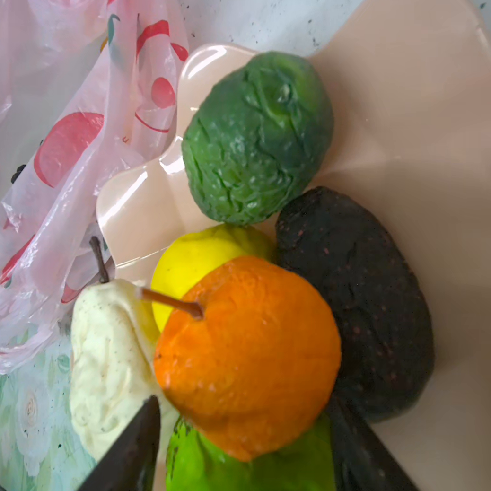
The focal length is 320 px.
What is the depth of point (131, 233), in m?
0.200
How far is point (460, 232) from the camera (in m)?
0.113
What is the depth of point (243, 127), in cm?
10.7
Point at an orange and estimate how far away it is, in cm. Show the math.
Position in the image: (246, 366)
Edges: (185, 294), (317, 416)
Span in the image = √((317 - 185)² + (416 - 294)²) = 180 px
Real span ≈ 4.7 cm
Distance = focal length · real span / span in the image = 320 · 4.7 / 180 = 8.4 cm
